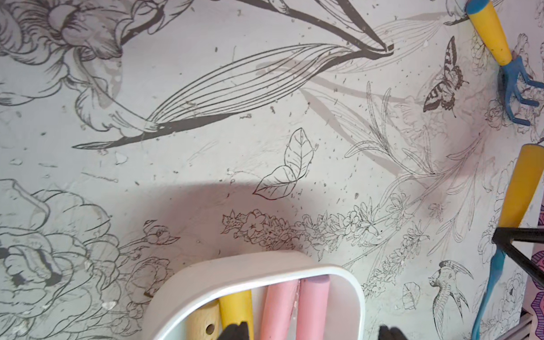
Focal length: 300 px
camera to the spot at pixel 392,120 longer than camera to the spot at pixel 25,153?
yes
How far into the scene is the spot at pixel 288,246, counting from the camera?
approximately 268 millimeters
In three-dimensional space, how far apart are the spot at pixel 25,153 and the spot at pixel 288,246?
approximately 185 millimeters
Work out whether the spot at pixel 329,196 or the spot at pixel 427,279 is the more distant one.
the spot at pixel 427,279
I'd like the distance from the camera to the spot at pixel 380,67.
approximately 280 millimeters
